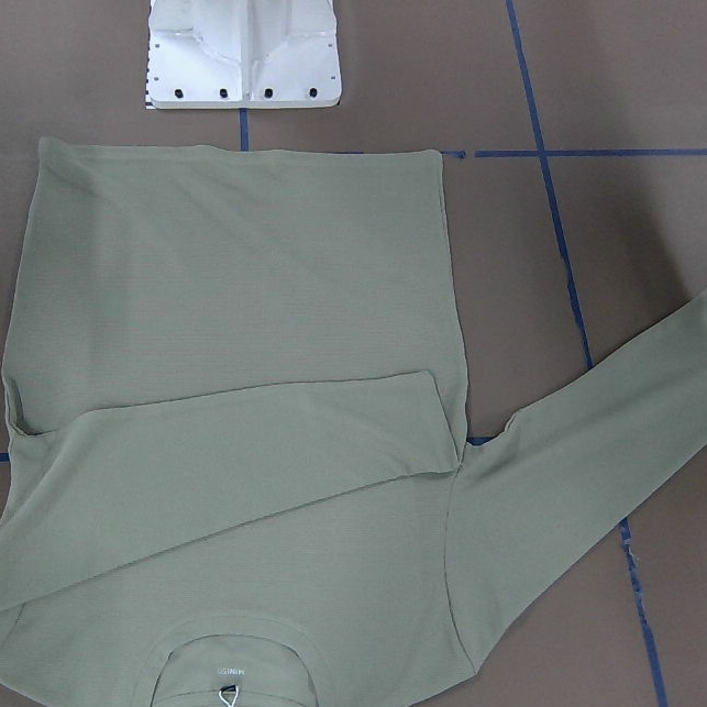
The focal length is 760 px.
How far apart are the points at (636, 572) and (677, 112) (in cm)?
65.2
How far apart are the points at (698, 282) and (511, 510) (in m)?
0.400
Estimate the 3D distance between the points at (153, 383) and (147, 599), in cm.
23.4
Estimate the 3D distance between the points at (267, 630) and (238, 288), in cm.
39.1
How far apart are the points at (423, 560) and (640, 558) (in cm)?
23.4
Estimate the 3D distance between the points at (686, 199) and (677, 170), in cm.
4.2
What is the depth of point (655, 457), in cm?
84.5
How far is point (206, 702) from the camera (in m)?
0.722
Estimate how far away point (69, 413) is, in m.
0.840
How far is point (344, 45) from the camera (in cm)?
107.8
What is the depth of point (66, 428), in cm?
82.9
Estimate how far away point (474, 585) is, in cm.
78.0
